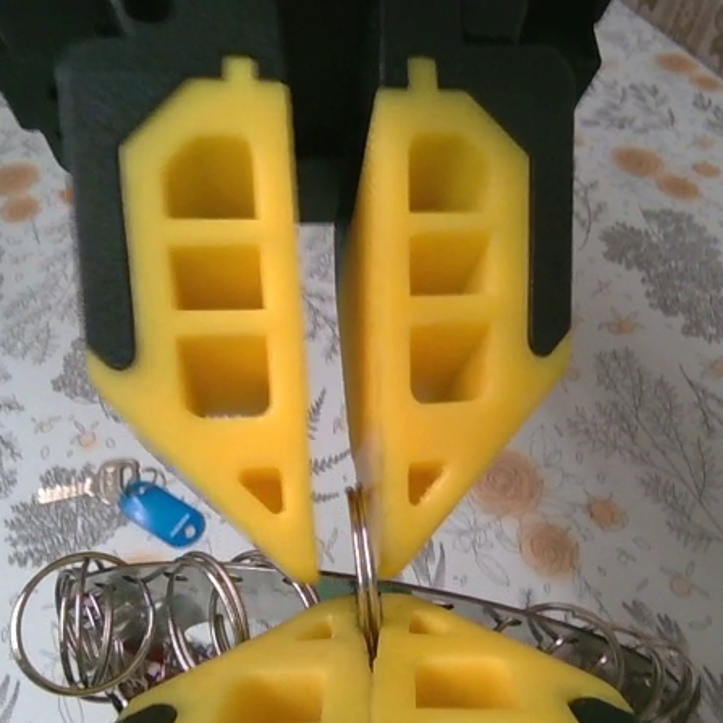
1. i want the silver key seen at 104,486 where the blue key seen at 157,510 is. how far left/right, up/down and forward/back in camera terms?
Right by 3.2 cm, then down by 1.0 cm, then back by 1.2 cm
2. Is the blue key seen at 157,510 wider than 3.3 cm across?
Nope
